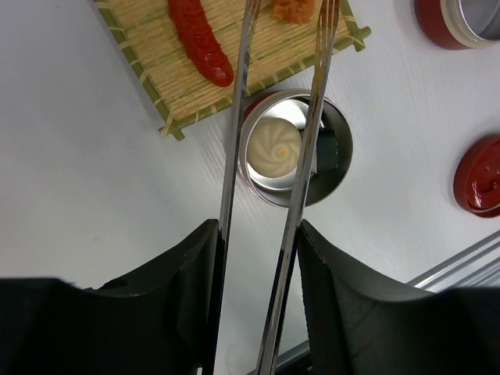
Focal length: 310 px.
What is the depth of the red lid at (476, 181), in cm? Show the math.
Actual span ≈ 10.4 cm
Endpoints: (476, 142), (476, 215)
Apparent span = 215 - 142 = 73 px
Depth = focal length * actual span / apparent span = 310 * 10.4 / 73 = 44.2 cm
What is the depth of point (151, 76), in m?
0.271
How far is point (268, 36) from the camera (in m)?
0.291
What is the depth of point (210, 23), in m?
0.276
